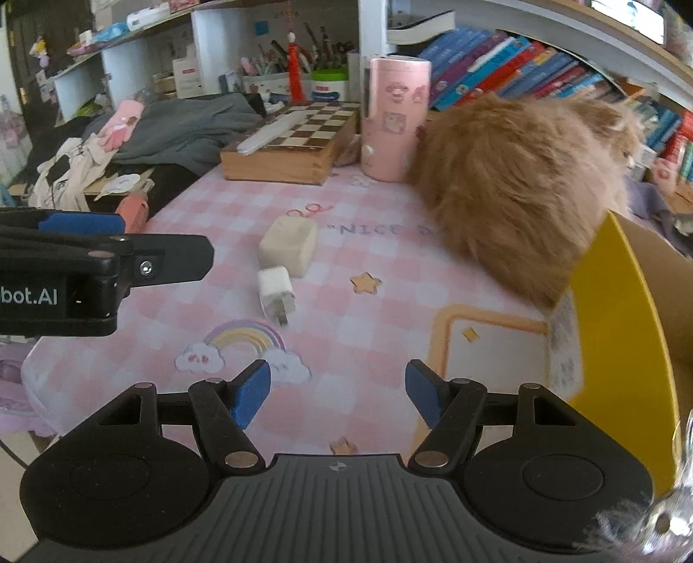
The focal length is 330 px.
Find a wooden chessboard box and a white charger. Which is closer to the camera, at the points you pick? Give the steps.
Wooden chessboard box: at (304, 155), depth ≈ 38.2 cm
White charger: at (277, 299), depth ≈ 24.2 cm
Depths: 24.2 < 38.2
Answer: white charger
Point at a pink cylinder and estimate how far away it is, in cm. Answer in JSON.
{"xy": [395, 106], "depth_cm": 33.5}
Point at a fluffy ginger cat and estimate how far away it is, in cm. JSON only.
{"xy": [518, 182], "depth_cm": 25.2}
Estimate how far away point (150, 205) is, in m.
0.39
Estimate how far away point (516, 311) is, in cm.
25.2
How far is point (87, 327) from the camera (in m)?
0.08
